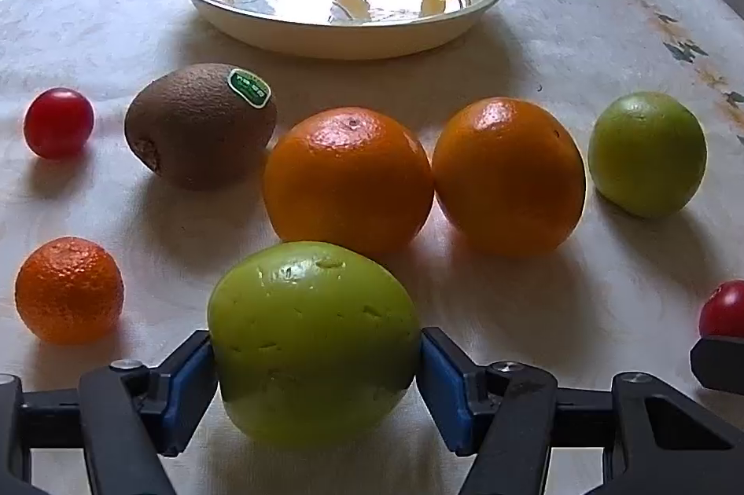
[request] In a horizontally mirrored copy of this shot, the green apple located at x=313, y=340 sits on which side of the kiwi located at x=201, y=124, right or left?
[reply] left
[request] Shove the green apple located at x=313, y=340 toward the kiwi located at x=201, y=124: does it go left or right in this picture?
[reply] left
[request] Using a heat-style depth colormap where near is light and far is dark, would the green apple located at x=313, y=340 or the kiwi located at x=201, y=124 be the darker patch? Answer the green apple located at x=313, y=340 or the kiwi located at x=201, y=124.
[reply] the kiwi
